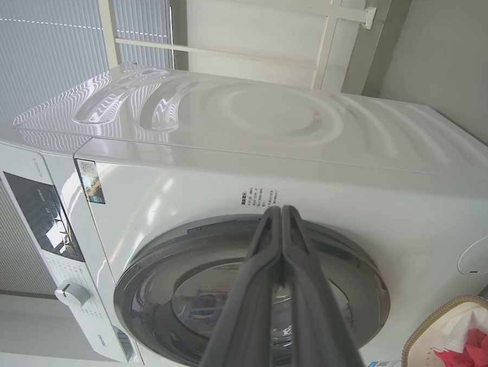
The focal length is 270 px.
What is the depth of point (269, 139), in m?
0.428
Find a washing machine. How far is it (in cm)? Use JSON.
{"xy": [149, 163], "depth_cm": 34.4}
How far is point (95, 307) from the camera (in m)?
0.507
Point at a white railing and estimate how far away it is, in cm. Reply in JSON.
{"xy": [332, 11], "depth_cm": 107.2}
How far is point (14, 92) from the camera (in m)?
1.247
